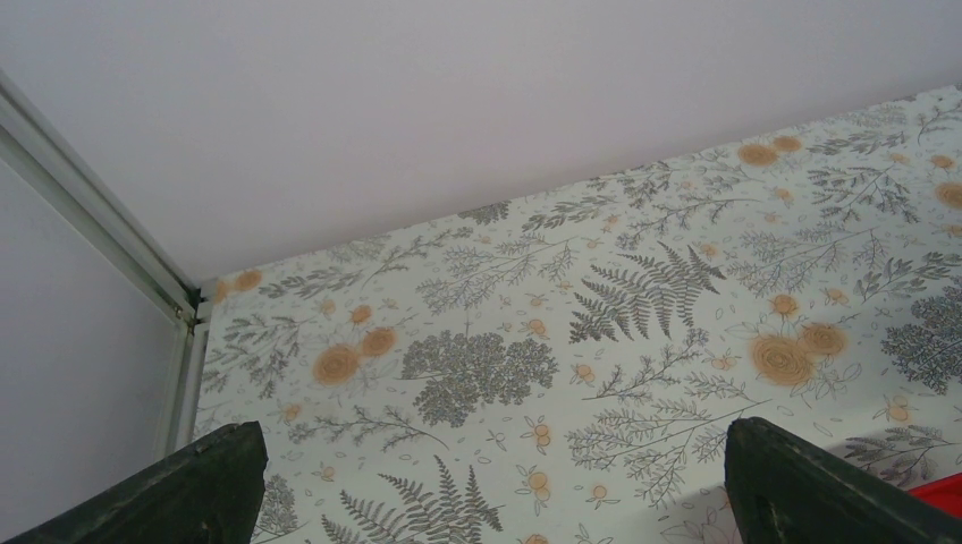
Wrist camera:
Exercise: find the lateral displacement from the fingertips to the floral table covering.
right: 0.6 centimeters

What's the camera depth reading for the floral table covering?
approx. 40.9 centimeters

